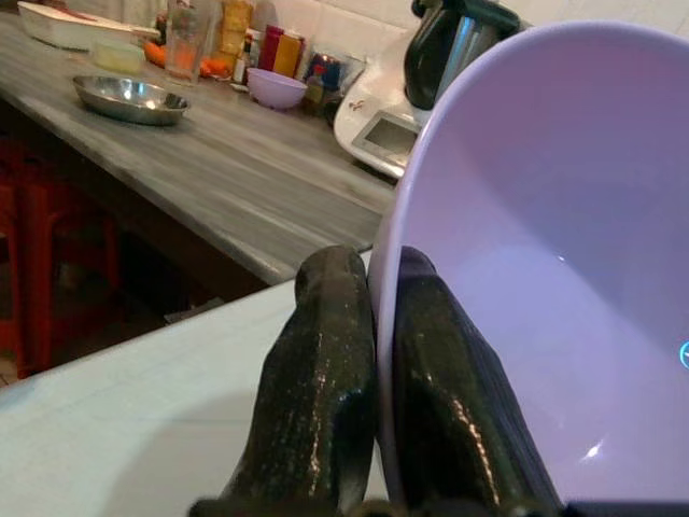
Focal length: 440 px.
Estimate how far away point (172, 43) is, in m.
0.867
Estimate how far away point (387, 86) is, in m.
0.804
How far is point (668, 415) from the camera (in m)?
0.134
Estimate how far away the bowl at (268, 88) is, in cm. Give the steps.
Actual size ~ 12.3 cm
Edge pixels: (247, 81), (300, 99)
Size in pixels = sqrt((300 - 247)**2 + (99 - 81)**2) = 56 px
Distance = focal length * actual size / size in pixels = 440 * 12.3 / 56 = 96.6 cm
